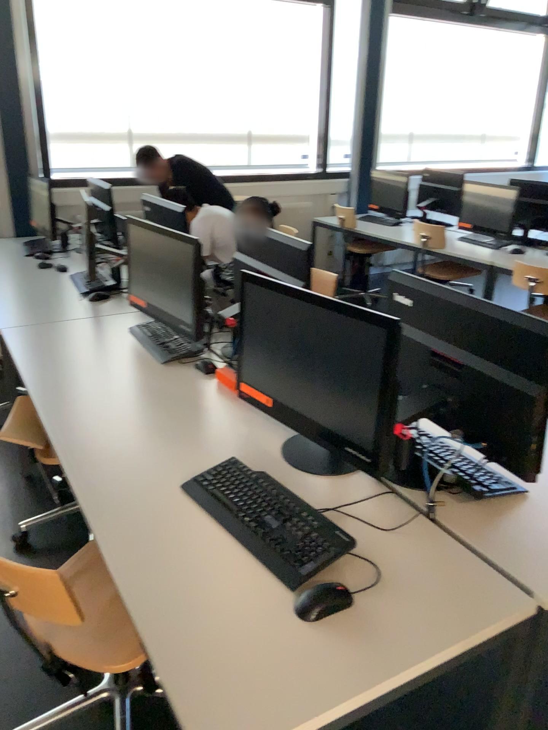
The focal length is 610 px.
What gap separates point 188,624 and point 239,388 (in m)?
0.99

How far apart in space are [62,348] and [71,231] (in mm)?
1881

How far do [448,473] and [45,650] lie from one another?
3.68ft

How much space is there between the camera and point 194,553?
129 centimetres

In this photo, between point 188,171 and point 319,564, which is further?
point 188,171

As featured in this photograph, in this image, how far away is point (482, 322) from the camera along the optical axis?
1481mm

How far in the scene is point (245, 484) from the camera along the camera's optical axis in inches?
58.9

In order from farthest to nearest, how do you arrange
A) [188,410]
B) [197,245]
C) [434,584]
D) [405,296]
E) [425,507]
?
1. [197,245]
2. [188,410]
3. [405,296]
4. [425,507]
5. [434,584]

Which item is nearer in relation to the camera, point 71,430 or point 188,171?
point 71,430

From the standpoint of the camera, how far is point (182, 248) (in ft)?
7.69

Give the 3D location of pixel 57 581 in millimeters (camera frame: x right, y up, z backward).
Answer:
(-448, -467, -1260)

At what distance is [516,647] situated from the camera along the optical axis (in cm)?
124

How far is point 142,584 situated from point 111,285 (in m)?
2.24

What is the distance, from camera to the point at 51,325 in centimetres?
267

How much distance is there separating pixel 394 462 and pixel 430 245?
3.44 metres

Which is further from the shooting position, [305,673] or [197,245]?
[197,245]

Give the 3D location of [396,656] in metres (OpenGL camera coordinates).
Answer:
(0.22, -0.52, -1.06)

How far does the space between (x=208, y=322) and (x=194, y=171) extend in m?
2.53

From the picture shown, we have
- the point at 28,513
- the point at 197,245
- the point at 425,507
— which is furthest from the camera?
the point at 28,513

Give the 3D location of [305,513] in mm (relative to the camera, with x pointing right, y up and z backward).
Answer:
(74, -358, -1388)

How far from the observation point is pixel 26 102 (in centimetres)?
440

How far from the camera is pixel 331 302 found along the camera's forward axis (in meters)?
1.50

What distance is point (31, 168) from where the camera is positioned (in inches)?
176
